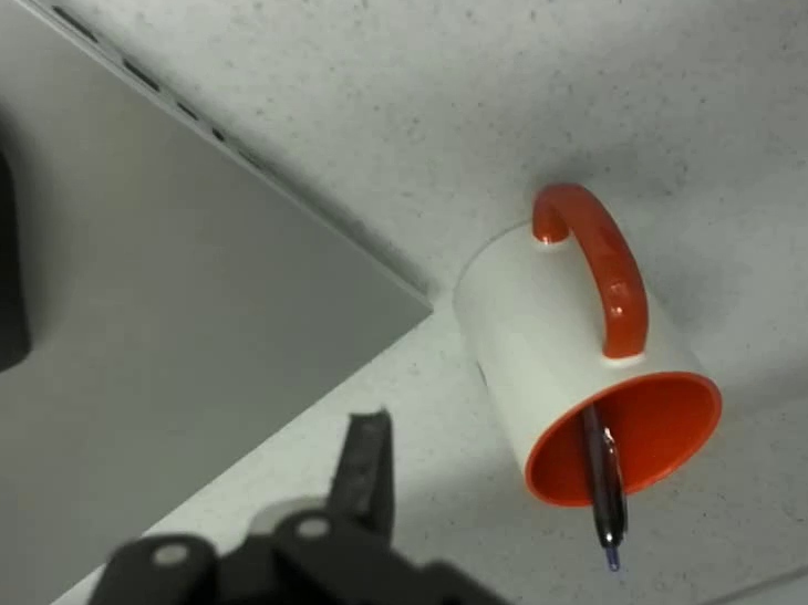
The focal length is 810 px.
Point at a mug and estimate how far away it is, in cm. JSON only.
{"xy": [578, 345], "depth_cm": 30.4}
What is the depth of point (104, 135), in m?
0.25
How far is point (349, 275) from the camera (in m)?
0.33
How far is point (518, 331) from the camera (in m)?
0.33
